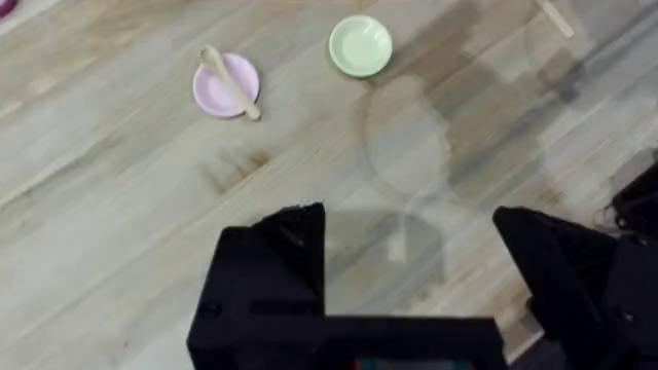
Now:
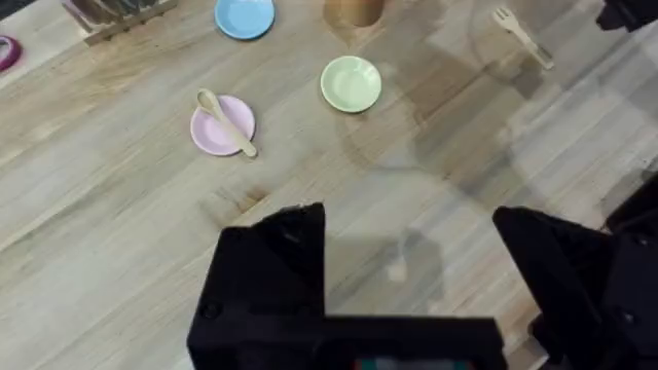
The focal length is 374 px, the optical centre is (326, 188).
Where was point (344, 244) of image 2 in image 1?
[346, 213]
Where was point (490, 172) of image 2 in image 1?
[499, 145]
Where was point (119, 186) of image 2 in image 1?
[120, 145]
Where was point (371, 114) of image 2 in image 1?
[379, 80]
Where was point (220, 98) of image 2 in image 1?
[224, 55]
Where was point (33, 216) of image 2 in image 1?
[33, 172]
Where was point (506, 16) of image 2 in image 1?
out of view
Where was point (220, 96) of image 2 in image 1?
[224, 53]
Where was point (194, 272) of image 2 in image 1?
[195, 235]
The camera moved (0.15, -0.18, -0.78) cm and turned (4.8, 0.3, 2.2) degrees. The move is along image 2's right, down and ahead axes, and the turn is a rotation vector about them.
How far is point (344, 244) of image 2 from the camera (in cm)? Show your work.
Match in image 1: (346, 213)
Lens distortion: small
Corrected for the turn = (346, 213) rotated by (-4.8, -0.3, -2.2) degrees = (346, 244)
Parallax in x = 346 − 344 = 2 px, too small to triangulate
Depth by eye ≈ 45.5 cm
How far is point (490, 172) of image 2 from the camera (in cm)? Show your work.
Match in image 1: (499, 145)
Lens distortion: small
Corrected for the turn = (499, 145) rotated by (-4.8, -0.3, -2.2) degrees = (494, 170)
Parallax in x = 494 − 490 = 4 px, too small to triangulate
Depth by eye ≈ 48.3 cm
